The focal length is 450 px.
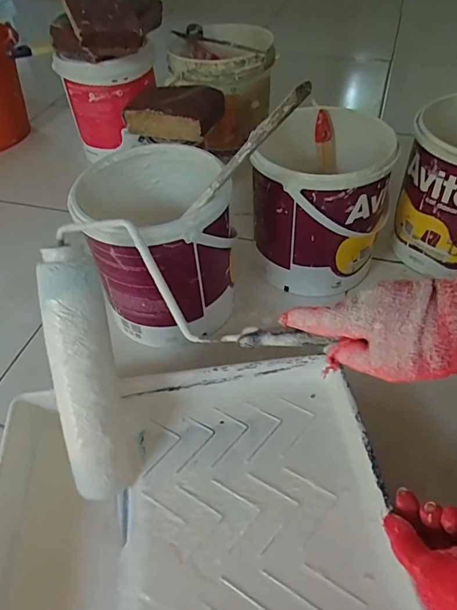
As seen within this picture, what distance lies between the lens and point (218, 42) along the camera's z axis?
819mm

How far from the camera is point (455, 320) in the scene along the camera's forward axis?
31.0cm

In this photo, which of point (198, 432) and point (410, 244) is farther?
point (410, 244)

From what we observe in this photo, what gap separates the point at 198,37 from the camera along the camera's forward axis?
84.1cm

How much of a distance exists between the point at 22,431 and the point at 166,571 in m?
0.206

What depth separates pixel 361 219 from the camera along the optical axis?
55.5cm

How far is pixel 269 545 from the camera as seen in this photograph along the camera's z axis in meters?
0.393

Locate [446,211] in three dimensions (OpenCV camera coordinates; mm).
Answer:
(280, -120, 579)

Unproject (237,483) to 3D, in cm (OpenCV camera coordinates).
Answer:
(0.8, 17.4, 43.5)

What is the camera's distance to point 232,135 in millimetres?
846

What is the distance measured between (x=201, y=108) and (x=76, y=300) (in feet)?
1.460

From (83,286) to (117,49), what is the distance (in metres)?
0.500

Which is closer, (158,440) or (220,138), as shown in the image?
(158,440)

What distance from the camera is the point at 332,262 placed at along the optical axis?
594mm

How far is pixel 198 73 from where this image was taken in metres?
0.778

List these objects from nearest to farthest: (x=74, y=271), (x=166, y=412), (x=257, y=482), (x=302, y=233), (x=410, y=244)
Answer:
(x=74, y=271)
(x=257, y=482)
(x=166, y=412)
(x=302, y=233)
(x=410, y=244)

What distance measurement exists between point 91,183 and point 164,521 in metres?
0.382

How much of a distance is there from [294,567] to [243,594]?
4.8cm

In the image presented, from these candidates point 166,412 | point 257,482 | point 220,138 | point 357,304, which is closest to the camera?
point 357,304

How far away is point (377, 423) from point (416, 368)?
18.7 cm

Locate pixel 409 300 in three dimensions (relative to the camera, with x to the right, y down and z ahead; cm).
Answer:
(13.3, -0.3, 33.1)

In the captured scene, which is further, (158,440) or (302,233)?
(302,233)

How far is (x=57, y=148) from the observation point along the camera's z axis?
0.941 meters
